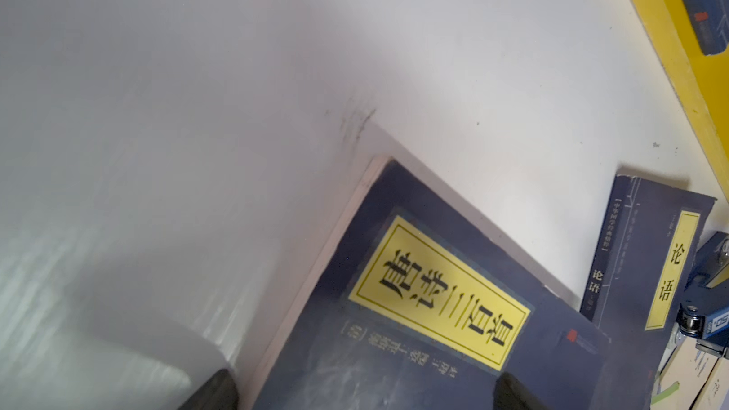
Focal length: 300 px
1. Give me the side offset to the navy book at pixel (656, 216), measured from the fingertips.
20.8 centimetres right.
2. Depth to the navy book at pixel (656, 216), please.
21.3 centimetres.
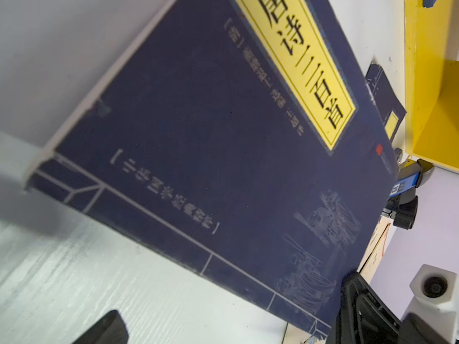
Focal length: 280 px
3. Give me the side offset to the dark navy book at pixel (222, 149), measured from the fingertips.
1.5 centimetres left.
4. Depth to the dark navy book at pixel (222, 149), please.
10.5 centimetres.
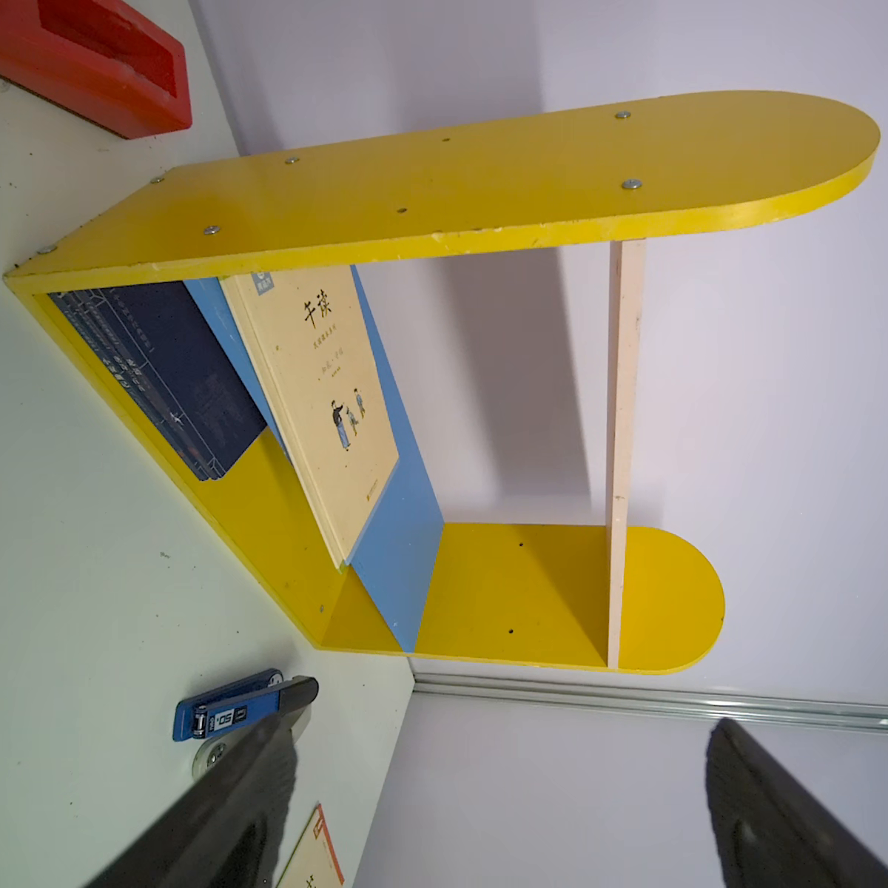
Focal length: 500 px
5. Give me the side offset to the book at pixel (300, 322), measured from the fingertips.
16.1 centimetres left.
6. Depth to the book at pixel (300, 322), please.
40.6 centimetres.
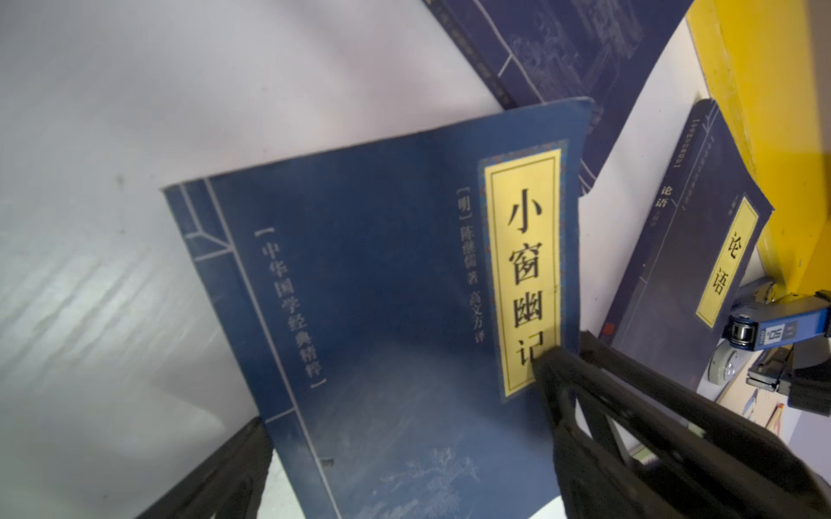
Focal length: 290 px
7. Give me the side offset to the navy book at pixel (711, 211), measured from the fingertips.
21.8 centimetres right.
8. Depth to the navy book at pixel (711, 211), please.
21.1 centimetres.
